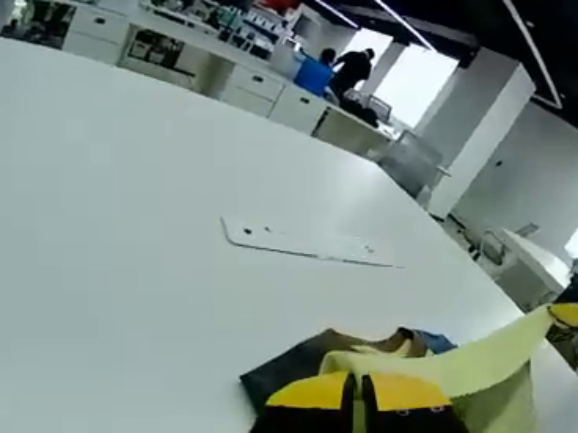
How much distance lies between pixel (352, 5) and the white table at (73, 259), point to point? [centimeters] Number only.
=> 671.9
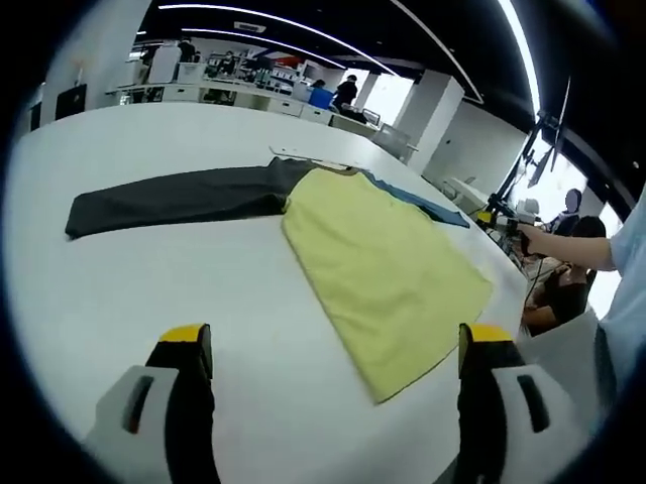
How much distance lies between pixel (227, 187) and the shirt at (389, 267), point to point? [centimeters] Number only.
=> 24.3
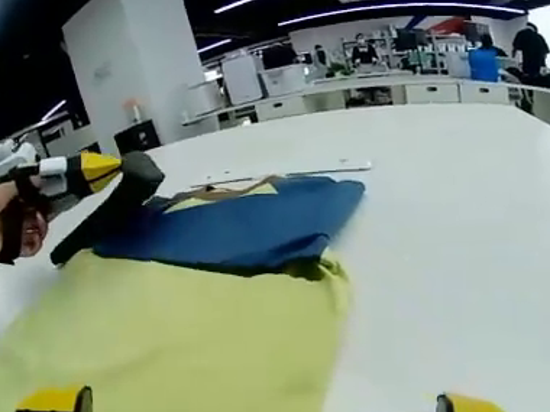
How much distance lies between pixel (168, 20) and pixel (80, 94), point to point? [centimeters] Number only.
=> 131.2
